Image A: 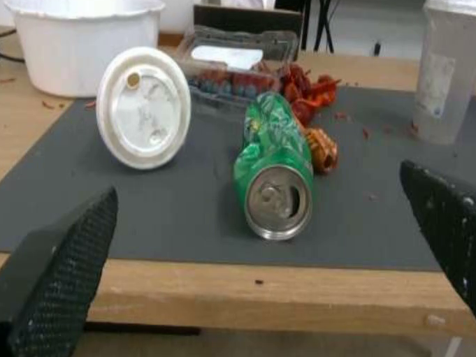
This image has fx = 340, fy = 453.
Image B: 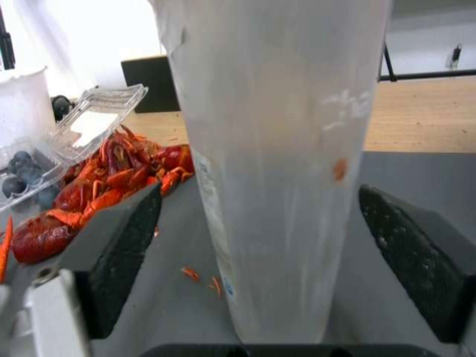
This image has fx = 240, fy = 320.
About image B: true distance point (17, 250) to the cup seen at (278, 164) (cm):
23.2
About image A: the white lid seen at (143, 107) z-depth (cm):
32.1
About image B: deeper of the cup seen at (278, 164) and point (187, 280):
point (187, 280)
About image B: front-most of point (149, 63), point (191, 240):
point (191, 240)
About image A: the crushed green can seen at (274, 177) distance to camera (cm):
26.3
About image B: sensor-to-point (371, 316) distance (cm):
13.7
